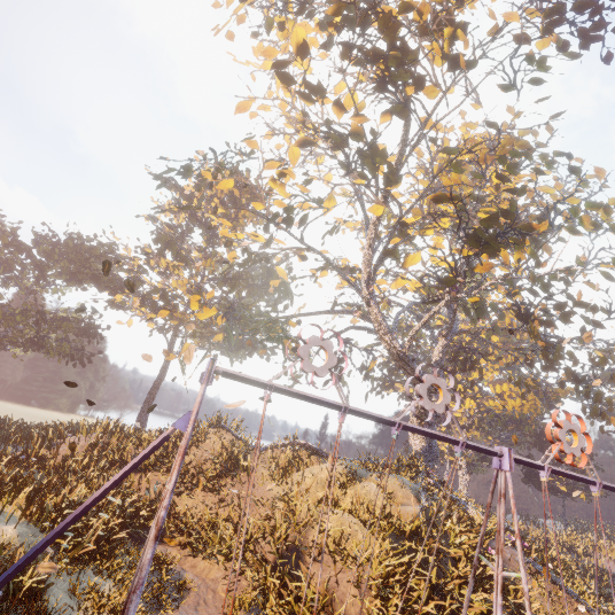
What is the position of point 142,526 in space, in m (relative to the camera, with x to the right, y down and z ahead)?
(-6.88, 9.07, 15.61)

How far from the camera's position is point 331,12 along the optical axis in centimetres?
1169

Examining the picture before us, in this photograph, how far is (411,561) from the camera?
13.1 metres

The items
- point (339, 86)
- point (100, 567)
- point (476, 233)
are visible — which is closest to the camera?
point (100, 567)

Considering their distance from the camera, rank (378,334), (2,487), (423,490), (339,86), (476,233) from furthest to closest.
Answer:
(378,334) → (423,490) → (339,86) → (476,233) → (2,487)

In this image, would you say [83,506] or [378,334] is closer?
[83,506]

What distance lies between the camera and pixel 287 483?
16.8 metres

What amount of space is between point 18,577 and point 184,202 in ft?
115

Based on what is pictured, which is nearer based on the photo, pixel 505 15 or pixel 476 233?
pixel 505 15

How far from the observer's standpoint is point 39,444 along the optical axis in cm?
1875

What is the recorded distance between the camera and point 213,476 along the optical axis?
18.0 meters

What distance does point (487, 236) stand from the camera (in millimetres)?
15154

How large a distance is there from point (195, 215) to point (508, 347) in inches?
1539

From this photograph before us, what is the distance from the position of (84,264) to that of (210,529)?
29728mm

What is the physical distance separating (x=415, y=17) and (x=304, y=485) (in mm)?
19587

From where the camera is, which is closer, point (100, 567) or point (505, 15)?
point (100, 567)

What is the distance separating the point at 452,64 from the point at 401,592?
760 inches

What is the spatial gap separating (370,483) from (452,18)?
19300mm

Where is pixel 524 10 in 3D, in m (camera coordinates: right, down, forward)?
(7.50, -10.26, 12.38)

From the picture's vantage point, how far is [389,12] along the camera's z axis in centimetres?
1212

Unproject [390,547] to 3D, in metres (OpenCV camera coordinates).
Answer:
(2.86, 8.27, 13.20)

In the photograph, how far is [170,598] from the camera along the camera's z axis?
11581mm

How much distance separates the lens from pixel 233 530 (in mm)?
14904
